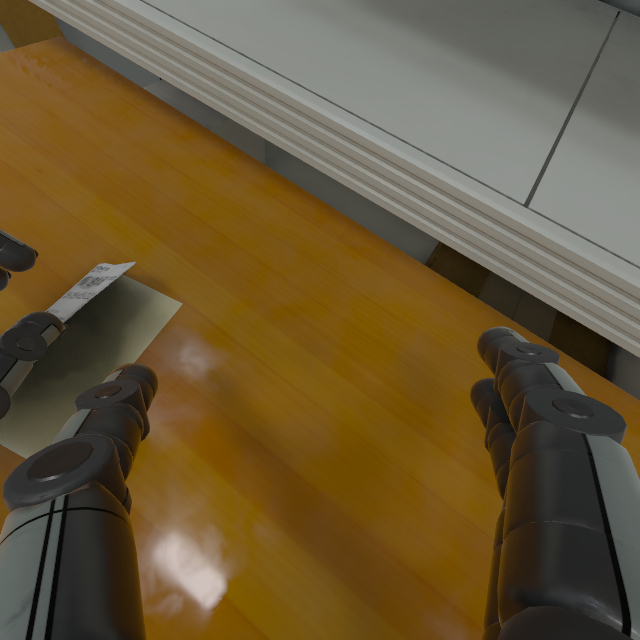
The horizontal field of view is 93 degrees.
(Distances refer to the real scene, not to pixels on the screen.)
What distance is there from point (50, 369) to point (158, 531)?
0.437ft

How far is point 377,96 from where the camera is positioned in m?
0.242

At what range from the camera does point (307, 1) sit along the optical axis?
0.308 m

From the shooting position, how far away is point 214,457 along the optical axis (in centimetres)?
20.0

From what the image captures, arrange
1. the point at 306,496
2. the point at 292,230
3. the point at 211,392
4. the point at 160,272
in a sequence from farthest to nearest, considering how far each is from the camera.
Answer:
the point at 292,230 → the point at 160,272 → the point at 211,392 → the point at 306,496

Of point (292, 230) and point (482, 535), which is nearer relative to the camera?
point (482, 535)

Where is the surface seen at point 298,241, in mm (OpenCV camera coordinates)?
(-21, -77, 294)

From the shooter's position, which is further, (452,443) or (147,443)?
(452,443)

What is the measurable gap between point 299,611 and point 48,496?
17.5 centimetres

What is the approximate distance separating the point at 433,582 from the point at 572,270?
0.219 m

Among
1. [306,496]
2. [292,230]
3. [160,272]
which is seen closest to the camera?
[306,496]

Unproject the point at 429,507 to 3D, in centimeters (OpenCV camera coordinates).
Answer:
(7.4, 12.7, 20.4)

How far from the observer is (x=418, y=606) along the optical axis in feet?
0.589

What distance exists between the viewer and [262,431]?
21.1 centimetres

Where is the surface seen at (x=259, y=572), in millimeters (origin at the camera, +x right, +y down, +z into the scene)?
(-35, 148, 176)

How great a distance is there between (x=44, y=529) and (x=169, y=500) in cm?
15.8

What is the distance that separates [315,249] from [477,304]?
16.5 centimetres

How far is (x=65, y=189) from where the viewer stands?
0.284 meters

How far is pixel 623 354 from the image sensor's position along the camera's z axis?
436mm

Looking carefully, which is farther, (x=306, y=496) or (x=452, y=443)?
(x=452, y=443)

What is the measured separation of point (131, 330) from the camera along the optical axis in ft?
0.757

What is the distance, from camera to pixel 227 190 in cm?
31.2

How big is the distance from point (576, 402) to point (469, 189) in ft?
0.586
